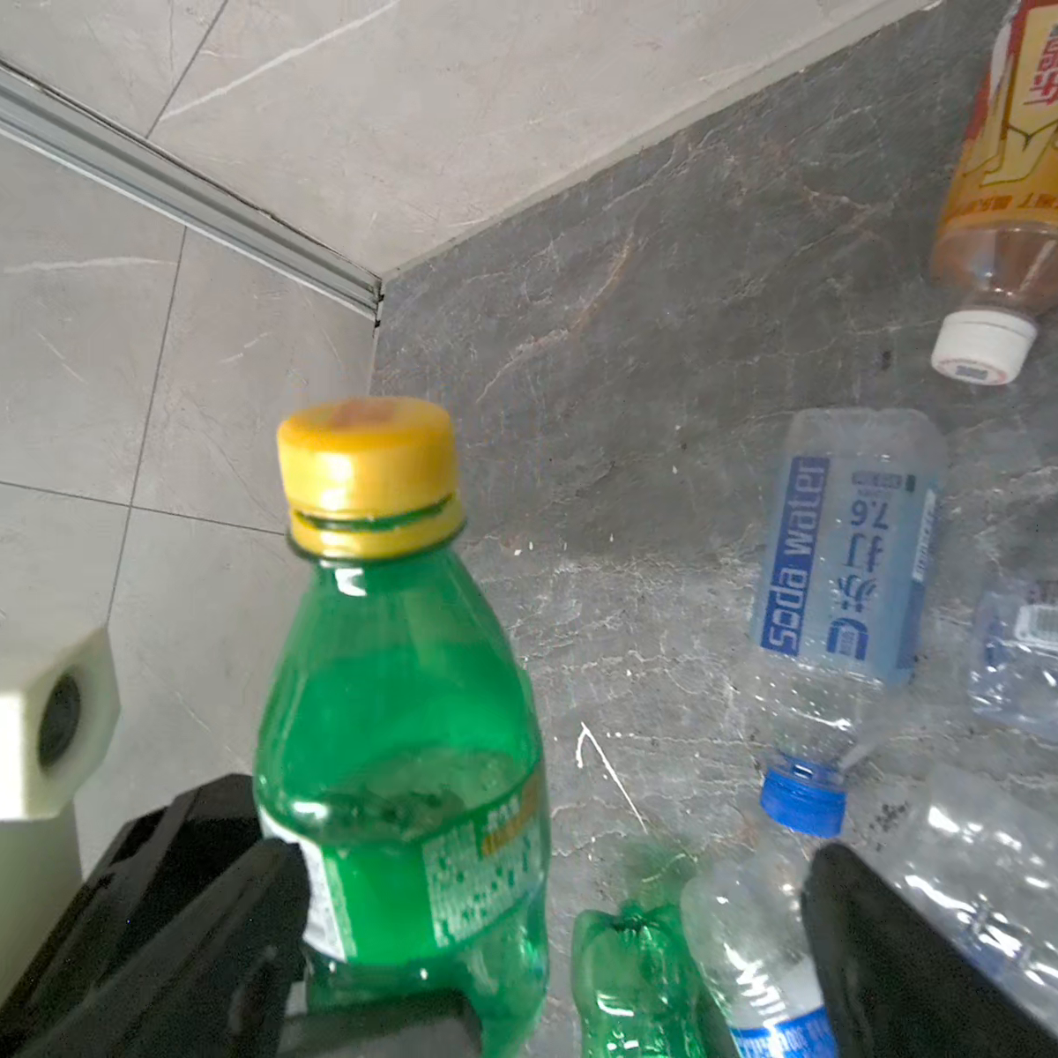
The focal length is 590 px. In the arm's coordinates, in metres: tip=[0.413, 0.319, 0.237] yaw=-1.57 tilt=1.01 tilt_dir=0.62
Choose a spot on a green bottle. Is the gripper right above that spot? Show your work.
Green bottle: at (428, 773)
Where the gripper would land: (902, 775)
Error right in the image ≈ -0.022 m
Error up in the image ≈ 0.013 m
Image right, in the arm's axes = (cos(yaw), sin(yaw)) = (cos(-1.57), sin(-1.57)) = (0.001, -1.000)
Image up, in the arm's axes = (-sin(yaw), cos(yaw)) = (1.000, 0.001)
Move = error right × image right + error up × image up = -0.022 × (0.001, -1.000) + 0.013 × (1.000, 0.001) = (0.013, 0.022) m
Goal = tip + move = (0.413, 0.319) + (0.013, 0.022) = (0.426, 0.341) m
Distance to move = √(0.013² + 0.022²) = 0.026 m
Lined up (within 0.02 m)? 0.026 ≥ 0.02, so no
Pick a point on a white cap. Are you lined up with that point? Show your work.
White cap: at (987, 339)
Where the gripper would land: (902, 775)
Error right in the image ≈ 0.063 m
Error up in the image ≈ 0.148 m
Image right, in the arm's axes = (cos(yaw), sin(yaw)) = (cos(-1.57), sin(-1.57)) = (0.001, -1.000)
Image up, in the arm's axes = (-sin(yaw), cos(yaw)) = (1.000, 0.001)
Move = error right × image right + error up × image up = 0.063 × (0.001, -1.000) + 0.148 × (1.000, 0.001) = (0.148, -0.063) m
Goal = tip + move = (0.413, 0.319) + (0.148, -0.063) = (0.561, 0.256) m
Distance to move = √(0.148² + (-0.063)²) = 0.161 m
Lined up (within 0.02 m)? 0.161 ≥ 0.02, so no
